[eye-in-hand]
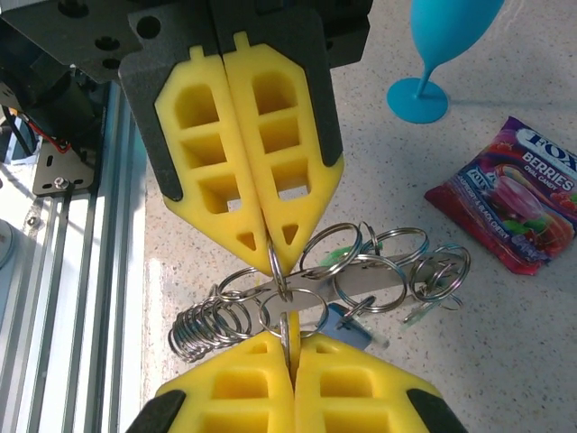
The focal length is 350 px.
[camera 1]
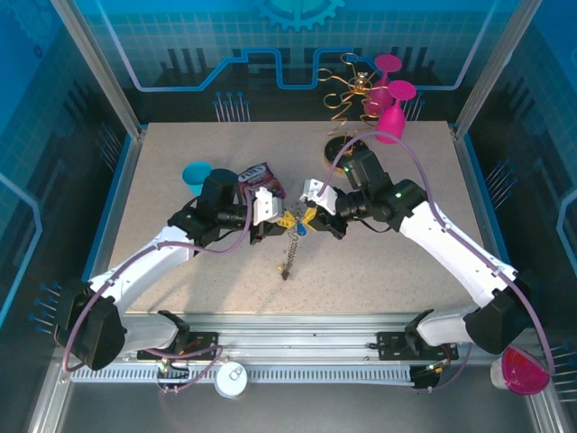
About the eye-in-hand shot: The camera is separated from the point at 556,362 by 0.304 meters.
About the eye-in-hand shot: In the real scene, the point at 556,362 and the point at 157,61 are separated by 0.379 meters, point to point.
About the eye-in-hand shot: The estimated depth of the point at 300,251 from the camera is 0.104 meters.
